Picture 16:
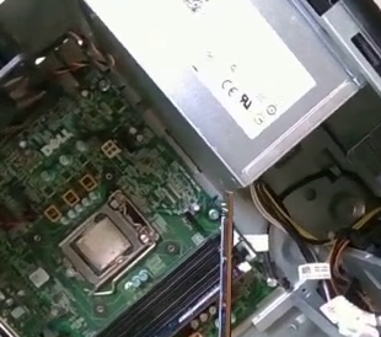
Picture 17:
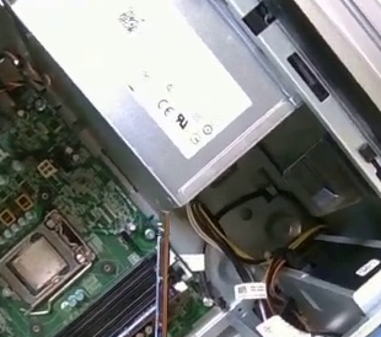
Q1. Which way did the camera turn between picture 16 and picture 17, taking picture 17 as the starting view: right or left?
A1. left

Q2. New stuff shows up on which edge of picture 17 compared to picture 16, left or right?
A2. right

